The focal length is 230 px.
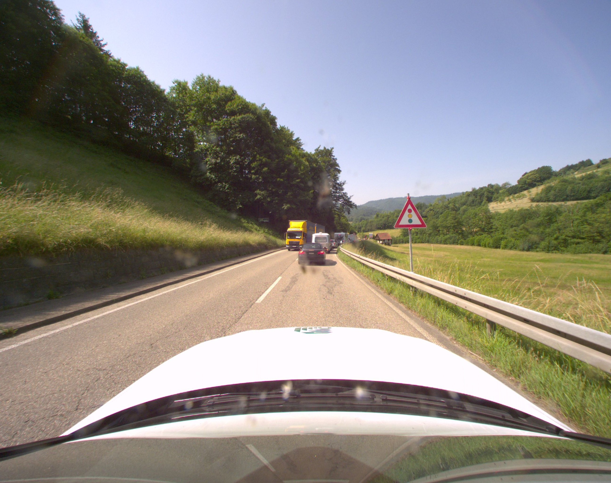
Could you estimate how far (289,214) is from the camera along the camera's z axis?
42.6 m

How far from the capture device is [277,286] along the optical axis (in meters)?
7.56

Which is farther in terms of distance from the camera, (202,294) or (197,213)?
(197,213)

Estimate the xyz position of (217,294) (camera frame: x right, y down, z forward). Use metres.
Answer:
(-2.66, 1.55, 6.60)

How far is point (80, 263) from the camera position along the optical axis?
674cm

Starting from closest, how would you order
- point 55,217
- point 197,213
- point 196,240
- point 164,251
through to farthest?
point 55,217, point 164,251, point 196,240, point 197,213

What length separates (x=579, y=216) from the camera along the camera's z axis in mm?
72172

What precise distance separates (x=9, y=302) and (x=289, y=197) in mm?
36795

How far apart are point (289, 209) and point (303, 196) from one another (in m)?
4.14

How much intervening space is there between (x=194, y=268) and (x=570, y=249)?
4185 inches

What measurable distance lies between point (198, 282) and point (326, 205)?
1991 inches

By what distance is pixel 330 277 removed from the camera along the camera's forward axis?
31.2 feet

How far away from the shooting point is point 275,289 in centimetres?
718

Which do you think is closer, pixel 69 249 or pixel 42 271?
pixel 42 271

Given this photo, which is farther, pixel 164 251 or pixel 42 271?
pixel 164 251

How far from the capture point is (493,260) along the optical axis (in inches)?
2221

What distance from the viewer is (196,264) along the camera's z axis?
13.1m

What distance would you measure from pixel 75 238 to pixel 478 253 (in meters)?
95.9

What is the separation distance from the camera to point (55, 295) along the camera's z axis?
19.3 feet

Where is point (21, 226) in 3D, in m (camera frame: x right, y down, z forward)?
(-7.05, -0.32, 5.59)

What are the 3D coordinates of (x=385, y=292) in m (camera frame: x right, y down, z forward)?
(2.17, 1.47, 6.57)

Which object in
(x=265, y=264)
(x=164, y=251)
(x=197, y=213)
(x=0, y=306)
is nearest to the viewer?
(x=0, y=306)

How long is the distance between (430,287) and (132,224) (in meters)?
10.4
